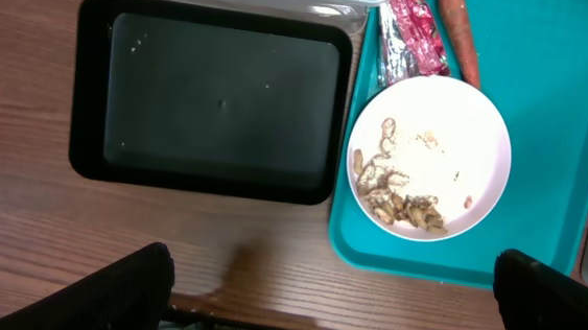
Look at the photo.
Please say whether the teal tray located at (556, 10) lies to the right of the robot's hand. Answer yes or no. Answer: Yes.
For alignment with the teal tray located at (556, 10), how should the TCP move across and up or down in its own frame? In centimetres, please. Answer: Right by 25.7 cm, then up by 3.8 cm.
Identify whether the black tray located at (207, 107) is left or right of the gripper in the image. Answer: Left.
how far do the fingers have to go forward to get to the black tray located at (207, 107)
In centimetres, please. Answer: Approx. 28.5 cm.
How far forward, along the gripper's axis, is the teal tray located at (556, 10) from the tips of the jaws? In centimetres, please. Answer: Approx. 34.8 cm.
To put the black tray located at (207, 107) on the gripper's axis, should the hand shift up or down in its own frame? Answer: Down.
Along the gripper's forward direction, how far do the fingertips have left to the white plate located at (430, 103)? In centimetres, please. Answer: Approx. 29.3 cm.
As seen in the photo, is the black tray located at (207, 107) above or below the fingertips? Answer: Above.
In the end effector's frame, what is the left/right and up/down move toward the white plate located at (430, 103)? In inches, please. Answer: Right by 4.2 in, then down by 2.2 in.
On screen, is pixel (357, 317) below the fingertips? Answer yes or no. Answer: Yes.
